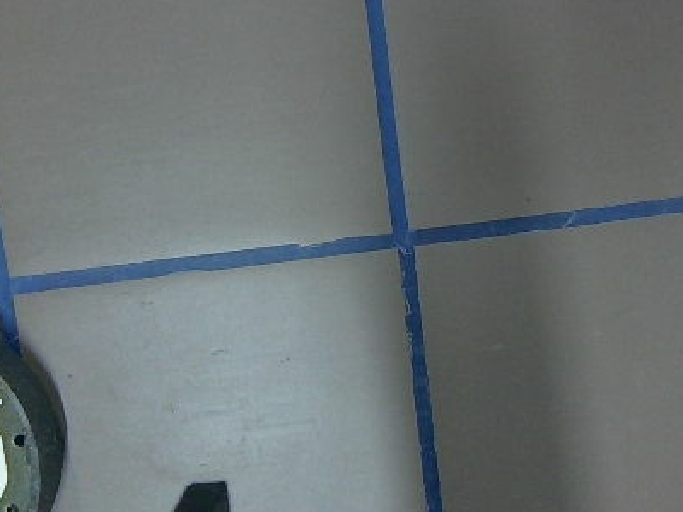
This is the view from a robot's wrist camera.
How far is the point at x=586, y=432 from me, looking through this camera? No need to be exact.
around 49cm

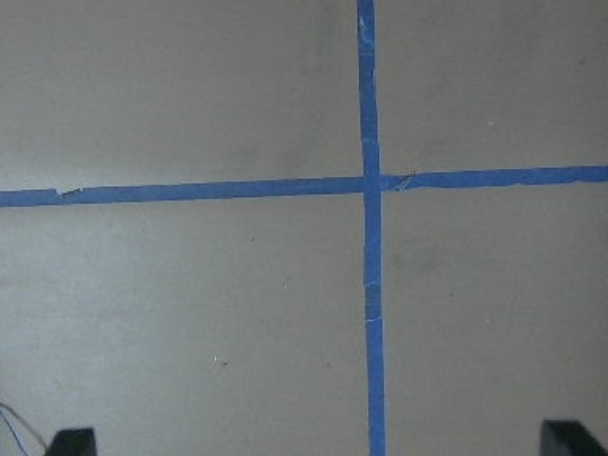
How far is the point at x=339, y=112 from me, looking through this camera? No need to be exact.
around 43cm

